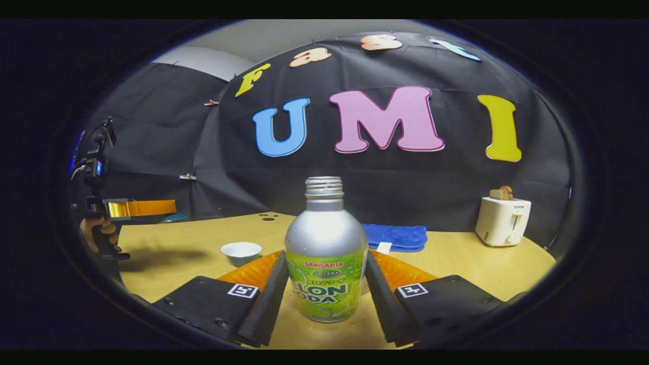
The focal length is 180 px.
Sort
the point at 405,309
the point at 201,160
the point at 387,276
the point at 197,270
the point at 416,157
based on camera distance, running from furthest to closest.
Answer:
the point at 201,160 → the point at 416,157 → the point at 197,270 → the point at 387,276 → the point at 405,309

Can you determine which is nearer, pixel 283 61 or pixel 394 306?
pixel 394 306

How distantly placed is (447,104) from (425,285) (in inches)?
28.65

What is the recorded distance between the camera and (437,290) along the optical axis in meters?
0.058

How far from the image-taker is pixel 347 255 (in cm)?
10.2

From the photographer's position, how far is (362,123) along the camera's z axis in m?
0.637

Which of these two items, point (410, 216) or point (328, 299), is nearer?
point (328, 299)

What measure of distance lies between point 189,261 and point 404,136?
0.793 m

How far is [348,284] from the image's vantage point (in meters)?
0.104

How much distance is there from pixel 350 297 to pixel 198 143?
128.9 cm

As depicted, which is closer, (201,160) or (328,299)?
(328,299)

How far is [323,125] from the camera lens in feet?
2.322

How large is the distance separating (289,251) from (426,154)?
0.625m

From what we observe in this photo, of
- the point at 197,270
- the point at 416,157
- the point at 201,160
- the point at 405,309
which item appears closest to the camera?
the point at 405,309

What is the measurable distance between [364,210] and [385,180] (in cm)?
16.4

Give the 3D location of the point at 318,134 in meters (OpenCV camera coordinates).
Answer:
(-0.027, -0.237, 0.720)

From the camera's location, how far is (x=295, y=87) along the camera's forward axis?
28.93 inches

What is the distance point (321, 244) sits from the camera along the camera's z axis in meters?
0.102

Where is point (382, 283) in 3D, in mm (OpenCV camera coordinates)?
(35, 68, 83)

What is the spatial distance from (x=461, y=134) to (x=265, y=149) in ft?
2.955

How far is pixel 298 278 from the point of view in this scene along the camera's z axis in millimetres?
107

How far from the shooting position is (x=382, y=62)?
0.559m

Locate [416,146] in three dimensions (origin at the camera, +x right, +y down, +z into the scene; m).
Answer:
(0.338, -0.154, 0.566)
